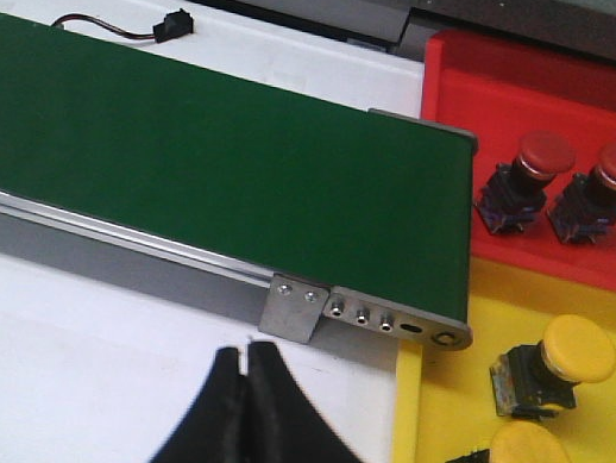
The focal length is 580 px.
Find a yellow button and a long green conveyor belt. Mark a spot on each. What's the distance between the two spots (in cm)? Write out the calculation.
Yellow button: at (579, 351), depth: about 31.2 cm
Long green conveyor belt: at (314, 191), depth: about 36.9 cm
Difference across the image: about 16.1 cm
Depth difference = 36.9 - 31.2 = 5.7 cm
Straight-line distance = sqrt(difference across the image^2 + depth difference^2) = sqrt(16.1^2 + 5.7^2) = 17.1 cm
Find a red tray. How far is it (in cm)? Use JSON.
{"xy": [502, 89], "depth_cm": 54.8}
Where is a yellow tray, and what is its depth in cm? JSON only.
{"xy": [513, 300], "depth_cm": 41.2}
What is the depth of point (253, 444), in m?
0.092
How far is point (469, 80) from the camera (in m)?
0.550
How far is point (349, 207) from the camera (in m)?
0.364
